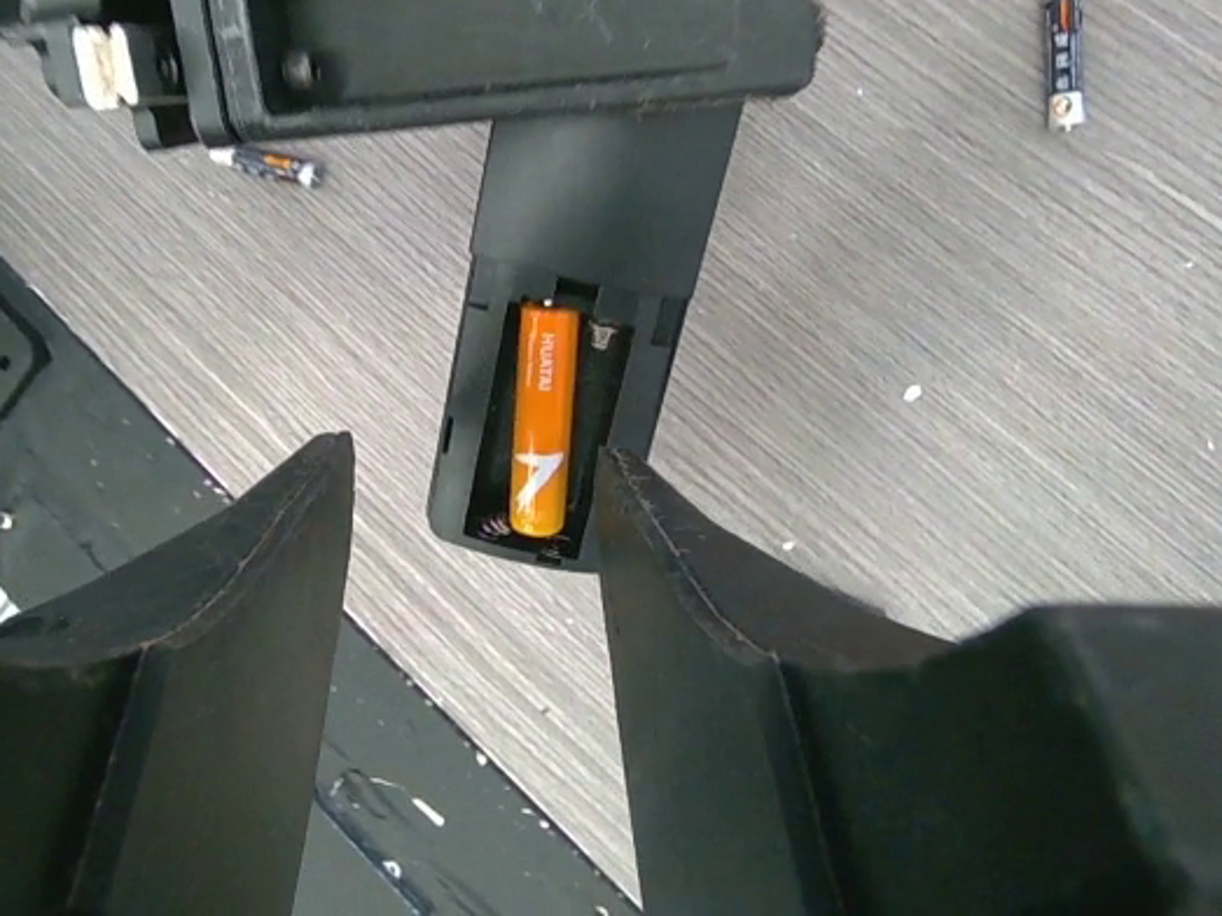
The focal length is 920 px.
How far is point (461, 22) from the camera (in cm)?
12.9
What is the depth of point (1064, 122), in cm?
26.3
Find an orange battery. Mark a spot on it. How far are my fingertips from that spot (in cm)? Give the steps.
Where the fingertips would meet: at (469, 465), depth ≈ 14.9 cm
Orange battery: at (547, 330), depth ≈ 15.3 cm
Forward = object depth − fingertip depth = 15.3 − 14.9 = 0.4 cm
Right of the fingertips ≈ 1.3 cm
Down from the fingertips ≈ -2.2 cm
Total distance = √(forward² + right² + down²) = √(0.4² + 1.3² + (-2.2)²) = 2.6 cm
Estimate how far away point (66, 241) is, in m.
0.365
